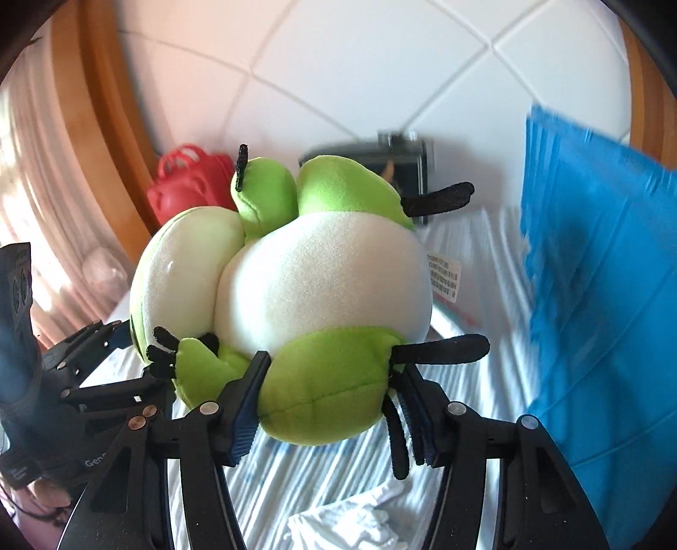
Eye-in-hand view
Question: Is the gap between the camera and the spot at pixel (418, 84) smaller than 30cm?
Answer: No.

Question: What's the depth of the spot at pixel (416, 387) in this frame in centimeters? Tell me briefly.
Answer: I'd say 9.2cm.

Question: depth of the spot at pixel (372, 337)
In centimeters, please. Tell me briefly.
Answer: I'd estimate 10.6cm.

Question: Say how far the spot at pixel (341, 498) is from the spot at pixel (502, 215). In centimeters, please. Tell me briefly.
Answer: approx 68.1cm

